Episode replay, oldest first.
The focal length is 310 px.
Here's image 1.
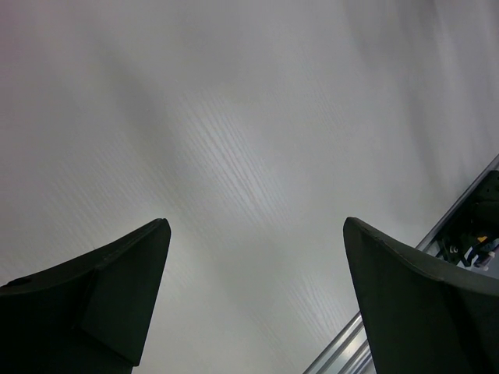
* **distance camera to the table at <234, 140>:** 31 cm
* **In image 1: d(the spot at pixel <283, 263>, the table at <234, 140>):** 15 cm
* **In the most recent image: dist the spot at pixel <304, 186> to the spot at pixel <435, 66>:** 30 cm
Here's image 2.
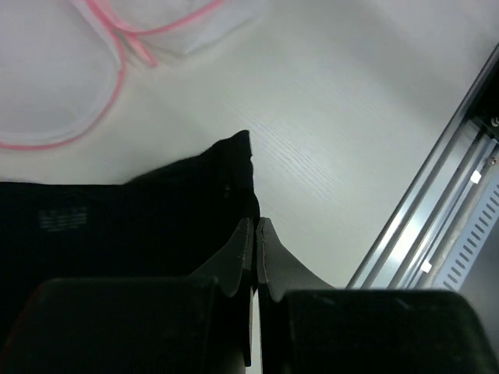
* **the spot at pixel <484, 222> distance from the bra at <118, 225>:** 44 cm
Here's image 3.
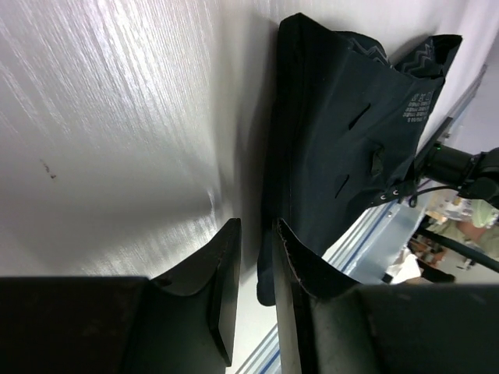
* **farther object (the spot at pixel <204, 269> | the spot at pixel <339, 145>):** The spot at pixel <339, 145>
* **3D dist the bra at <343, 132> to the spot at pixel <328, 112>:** 3 cm
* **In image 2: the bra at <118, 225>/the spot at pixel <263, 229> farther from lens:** The bra at <118, 225>
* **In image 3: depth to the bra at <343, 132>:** 16 cm
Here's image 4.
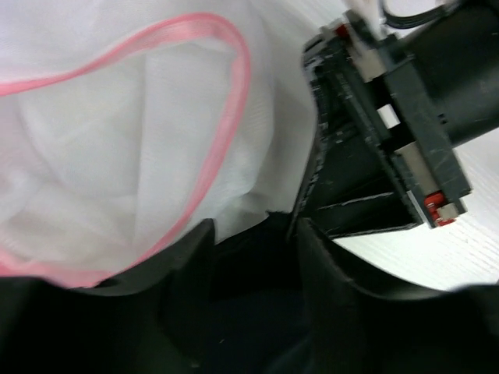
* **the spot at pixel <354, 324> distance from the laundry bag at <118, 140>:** 18 cm
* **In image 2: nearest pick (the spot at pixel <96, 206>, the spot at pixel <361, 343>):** The spot at pixel <361, 343>
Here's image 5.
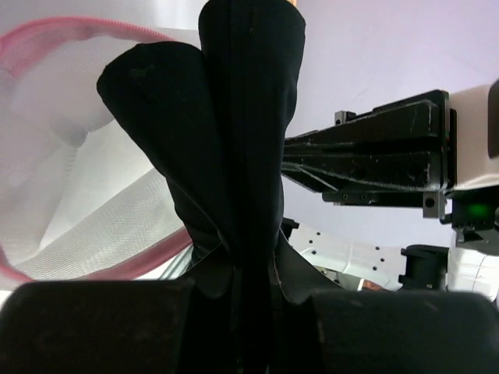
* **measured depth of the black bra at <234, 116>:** 9 cm
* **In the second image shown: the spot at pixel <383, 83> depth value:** 37 cm
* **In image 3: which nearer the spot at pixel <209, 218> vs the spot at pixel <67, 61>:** The spot at pixel <67, 61>
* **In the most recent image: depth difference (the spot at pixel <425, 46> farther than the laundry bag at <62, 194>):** 41 cm
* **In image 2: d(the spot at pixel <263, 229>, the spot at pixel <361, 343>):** 10 cm
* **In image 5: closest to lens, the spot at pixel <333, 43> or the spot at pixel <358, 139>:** The spot at pixel <358, 139>
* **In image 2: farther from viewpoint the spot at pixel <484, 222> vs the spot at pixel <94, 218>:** The spot at pixel <484, 222>
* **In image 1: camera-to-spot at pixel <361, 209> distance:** 40 cm
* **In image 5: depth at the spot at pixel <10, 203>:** 18 cm
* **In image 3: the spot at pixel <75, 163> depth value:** 9 cm
